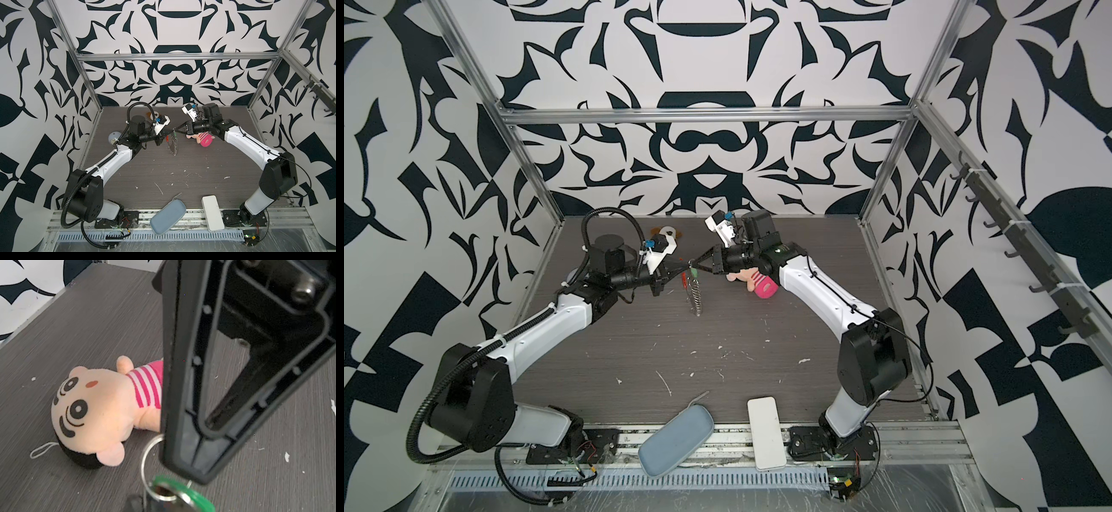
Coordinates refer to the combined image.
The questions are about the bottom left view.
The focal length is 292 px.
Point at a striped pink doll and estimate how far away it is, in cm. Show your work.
Location: (95, 408)
Edges: (106, 369), (106, 465)
Size in the image = 465 - 369 = 96 px
Actual size ≈ 10.6 cm
Depth = focal length × actual size / size in the image = 292 × 10.6 / 96 = 32.2 cm
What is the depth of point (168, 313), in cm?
11.2
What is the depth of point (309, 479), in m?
0.34
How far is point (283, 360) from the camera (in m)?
0.10
